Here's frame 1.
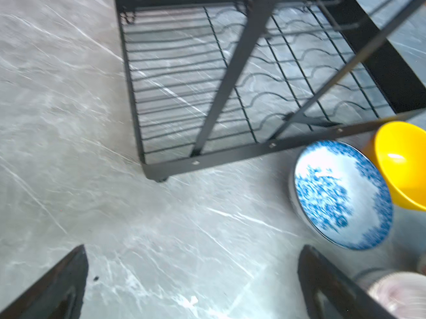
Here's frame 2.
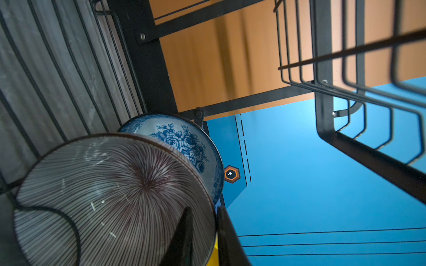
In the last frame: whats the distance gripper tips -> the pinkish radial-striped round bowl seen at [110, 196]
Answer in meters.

Approx. 0.082 m.

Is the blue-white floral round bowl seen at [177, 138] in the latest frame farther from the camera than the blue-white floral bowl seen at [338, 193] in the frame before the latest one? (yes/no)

No.

